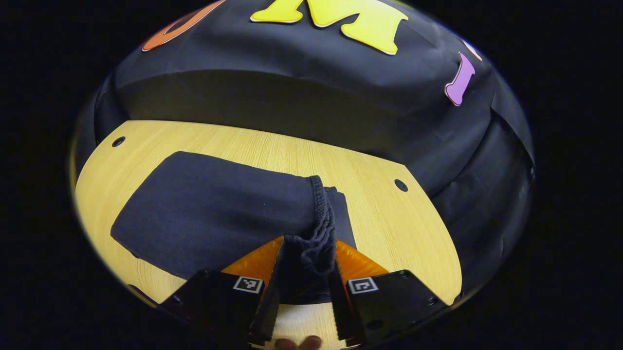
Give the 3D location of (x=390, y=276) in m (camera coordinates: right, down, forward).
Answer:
(0.052, 0.073, 0.072)

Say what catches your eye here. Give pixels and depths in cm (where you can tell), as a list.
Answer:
- light wooden table [409,228]
- black cloth wall [292,102]
- small square black-and-white marker [247,285]: 6.7 cm
- gathered waistband [321,214]
- dark jeans [214,209]

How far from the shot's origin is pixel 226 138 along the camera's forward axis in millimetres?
313

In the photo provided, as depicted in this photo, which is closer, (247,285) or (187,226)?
(247,285)

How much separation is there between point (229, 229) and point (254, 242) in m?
0.041

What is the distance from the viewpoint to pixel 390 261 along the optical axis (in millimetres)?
212

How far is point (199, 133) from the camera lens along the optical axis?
11.61 inches

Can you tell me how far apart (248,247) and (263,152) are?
0.219 meters

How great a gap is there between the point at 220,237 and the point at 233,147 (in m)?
0.216

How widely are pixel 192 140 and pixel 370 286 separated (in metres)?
0.412

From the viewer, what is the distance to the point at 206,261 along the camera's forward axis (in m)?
0.133

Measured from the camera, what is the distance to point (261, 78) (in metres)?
0.244

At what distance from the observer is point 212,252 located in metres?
0.148

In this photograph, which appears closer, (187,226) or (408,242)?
(187,226)

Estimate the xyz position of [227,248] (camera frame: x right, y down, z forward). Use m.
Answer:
(-0.108, 0.104, 0.162)

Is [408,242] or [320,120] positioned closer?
[408,242]

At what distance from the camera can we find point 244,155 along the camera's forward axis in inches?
11.57

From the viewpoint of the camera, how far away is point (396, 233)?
0.267 meters
